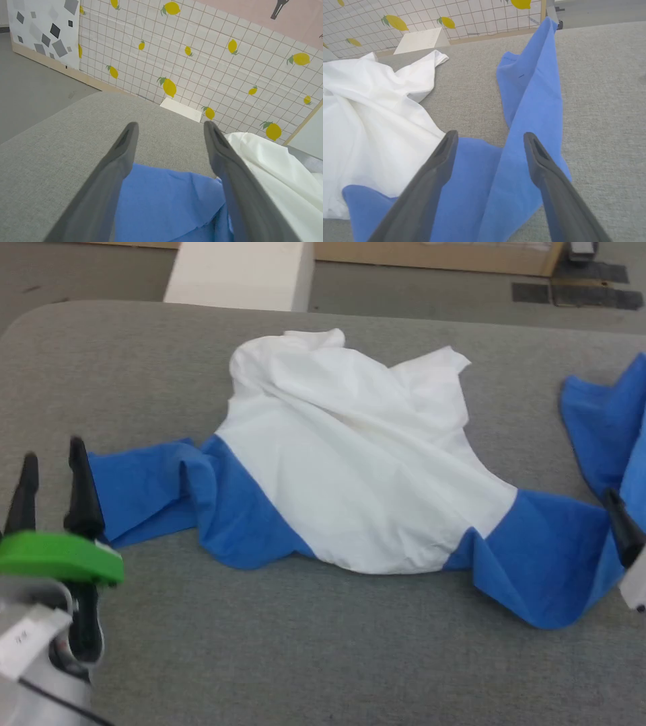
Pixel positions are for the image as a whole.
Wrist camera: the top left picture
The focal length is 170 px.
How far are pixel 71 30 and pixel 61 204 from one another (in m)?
0.98

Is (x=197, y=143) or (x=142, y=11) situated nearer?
(x=197, y=143)

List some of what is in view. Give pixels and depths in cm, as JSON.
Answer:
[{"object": "lemon-print wall", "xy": [202, 59], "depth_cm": 76.3}]

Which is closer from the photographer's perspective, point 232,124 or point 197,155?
point 197,155

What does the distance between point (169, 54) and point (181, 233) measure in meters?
0.76

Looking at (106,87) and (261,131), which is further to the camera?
(106,87)

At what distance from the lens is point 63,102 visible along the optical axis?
0.85m

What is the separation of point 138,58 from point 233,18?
0.47 meters

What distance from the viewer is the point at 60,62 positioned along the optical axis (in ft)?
3.31

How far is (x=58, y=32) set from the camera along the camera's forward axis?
91.0 cm

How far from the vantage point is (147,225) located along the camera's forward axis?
17.8 centimetres

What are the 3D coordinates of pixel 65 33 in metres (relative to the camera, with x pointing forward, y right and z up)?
(0.903, -0.528, 0.481)

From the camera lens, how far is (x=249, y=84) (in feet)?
2.46

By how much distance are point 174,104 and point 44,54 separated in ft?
2.84

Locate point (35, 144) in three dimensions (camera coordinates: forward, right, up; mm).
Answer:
(233, -175, -33)

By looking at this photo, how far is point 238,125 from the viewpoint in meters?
0.86

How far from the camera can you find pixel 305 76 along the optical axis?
664mm

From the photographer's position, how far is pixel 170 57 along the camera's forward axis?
0.80 meters
